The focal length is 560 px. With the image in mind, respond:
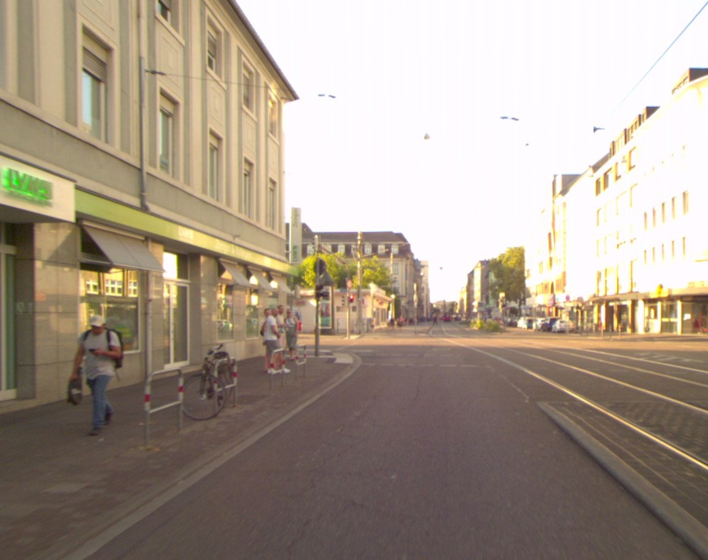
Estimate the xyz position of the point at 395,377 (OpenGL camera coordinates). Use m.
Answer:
(1.20, -2.59, -14.52)

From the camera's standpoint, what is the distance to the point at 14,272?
9.95 meters

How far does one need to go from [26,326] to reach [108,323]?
325 cm

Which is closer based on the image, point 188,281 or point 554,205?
point 188,281

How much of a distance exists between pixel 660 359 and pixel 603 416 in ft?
38.5

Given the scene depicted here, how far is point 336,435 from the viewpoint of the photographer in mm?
7833

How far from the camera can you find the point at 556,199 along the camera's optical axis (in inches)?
2924

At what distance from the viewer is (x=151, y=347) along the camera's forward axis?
44.0 ft

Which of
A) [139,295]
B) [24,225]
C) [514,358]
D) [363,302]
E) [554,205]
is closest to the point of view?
[24,225]

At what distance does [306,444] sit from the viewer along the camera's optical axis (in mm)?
7416

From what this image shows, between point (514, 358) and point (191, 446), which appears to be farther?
point (514, 358)

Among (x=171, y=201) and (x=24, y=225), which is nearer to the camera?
(x=24, y=225)

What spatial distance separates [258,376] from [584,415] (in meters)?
9.49

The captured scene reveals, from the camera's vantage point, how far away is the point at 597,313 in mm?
55740

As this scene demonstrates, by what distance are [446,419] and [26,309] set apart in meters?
7.05

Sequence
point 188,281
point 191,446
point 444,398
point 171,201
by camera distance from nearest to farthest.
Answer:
point 191,446
point 444,398
point 171,201
point 188,281

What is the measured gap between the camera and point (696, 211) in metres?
33.7

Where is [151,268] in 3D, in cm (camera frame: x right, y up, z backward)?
(-417, 18, -1268)

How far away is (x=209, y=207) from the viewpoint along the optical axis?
56.3 ft

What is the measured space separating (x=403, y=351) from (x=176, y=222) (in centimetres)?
1212

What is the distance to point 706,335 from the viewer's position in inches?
1307

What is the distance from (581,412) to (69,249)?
9384mm

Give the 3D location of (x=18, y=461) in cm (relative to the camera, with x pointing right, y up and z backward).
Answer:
(-381, -213, -695)
